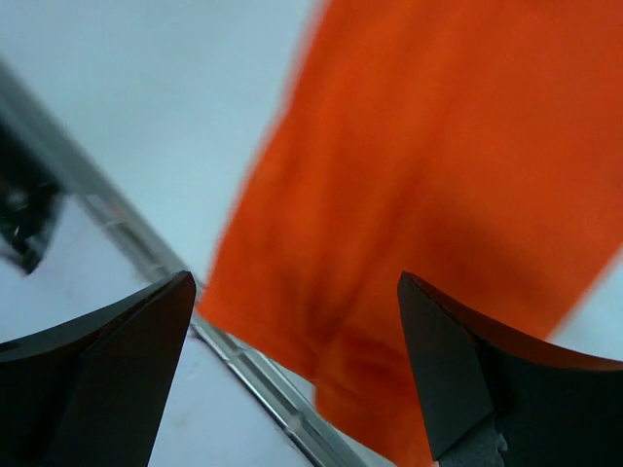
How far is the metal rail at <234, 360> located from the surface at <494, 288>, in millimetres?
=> 186mm
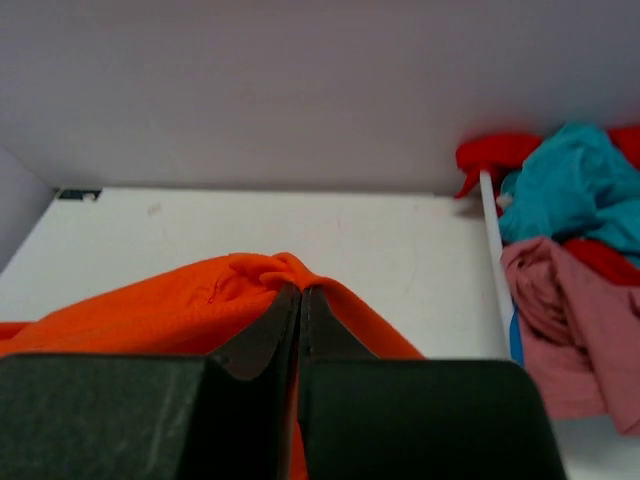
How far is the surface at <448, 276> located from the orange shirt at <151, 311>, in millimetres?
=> 488mm
